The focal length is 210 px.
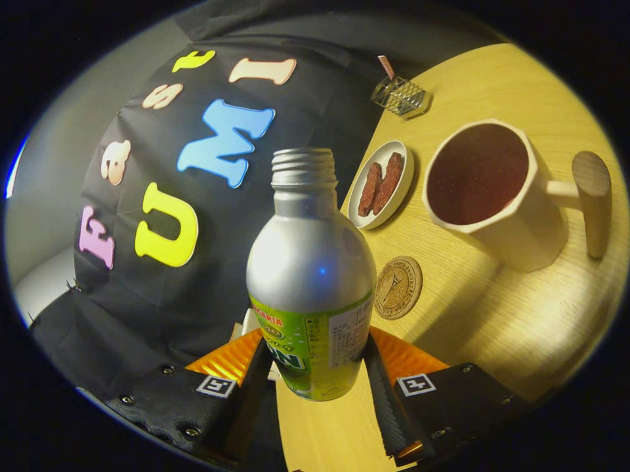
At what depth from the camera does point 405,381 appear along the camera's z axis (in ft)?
0.205

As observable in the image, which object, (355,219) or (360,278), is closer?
(360,278)

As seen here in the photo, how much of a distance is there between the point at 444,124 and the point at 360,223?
0.903ft

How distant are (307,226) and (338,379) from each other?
111mm

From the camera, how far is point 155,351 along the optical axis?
24.08 inches

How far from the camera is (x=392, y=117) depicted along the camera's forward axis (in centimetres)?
49.0

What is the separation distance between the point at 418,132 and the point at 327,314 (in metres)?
0.434

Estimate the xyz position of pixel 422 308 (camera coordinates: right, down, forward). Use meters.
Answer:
(0.117, 0.089, 0.201)

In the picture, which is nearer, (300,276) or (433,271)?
(300,276)

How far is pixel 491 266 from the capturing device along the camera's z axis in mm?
141

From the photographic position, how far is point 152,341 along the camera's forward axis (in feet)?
2.133

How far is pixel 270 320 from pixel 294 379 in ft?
0.211

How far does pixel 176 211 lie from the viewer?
2.098ft

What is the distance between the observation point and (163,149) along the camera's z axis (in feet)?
1.973

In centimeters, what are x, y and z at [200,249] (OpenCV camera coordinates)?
(-39.6, 4.9, 66.9)

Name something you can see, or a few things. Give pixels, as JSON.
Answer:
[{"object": "bench", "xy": [516, 314]}]

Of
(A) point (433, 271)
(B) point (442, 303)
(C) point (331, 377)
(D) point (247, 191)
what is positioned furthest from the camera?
(D) point (247, 191)

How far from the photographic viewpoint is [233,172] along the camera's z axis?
2.116ft
